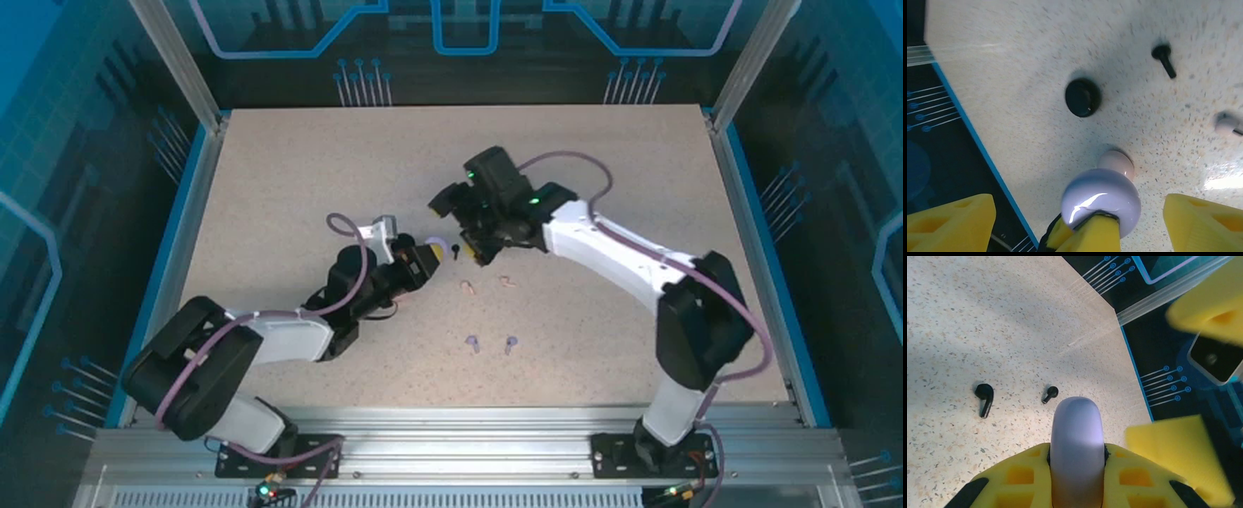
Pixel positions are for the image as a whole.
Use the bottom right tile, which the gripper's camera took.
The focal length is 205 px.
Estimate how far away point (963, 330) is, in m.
0.208
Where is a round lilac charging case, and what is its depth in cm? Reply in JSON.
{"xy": [1076, 434], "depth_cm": 7.1}
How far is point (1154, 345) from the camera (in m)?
0.751
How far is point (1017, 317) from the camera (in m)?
0.287
